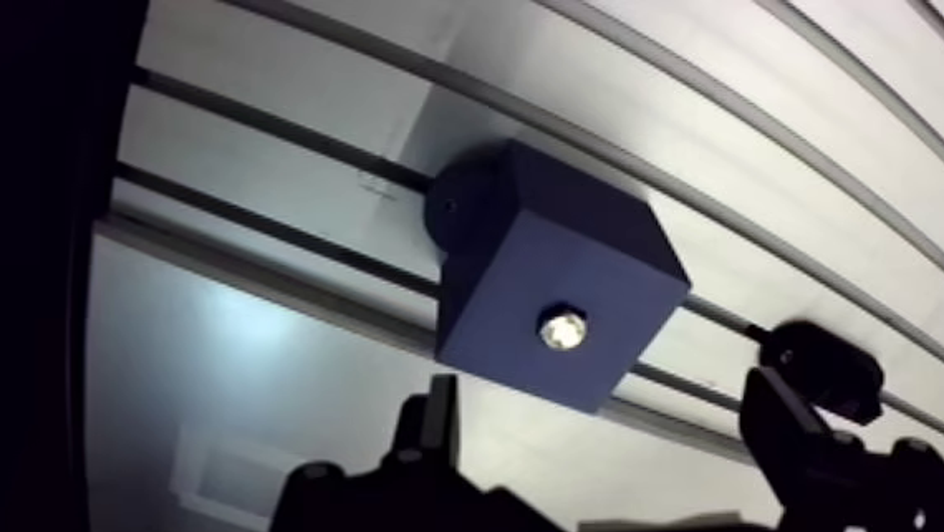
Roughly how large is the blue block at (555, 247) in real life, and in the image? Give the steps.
True size ≈ 9.4 cm
Endpoints: (494, 379), (589, 176)
Size in the image = √((589 − 494)² + (379 − 176)²) = 224 px
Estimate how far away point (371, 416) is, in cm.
34.7
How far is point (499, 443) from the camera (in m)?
0.364
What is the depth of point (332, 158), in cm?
27.1
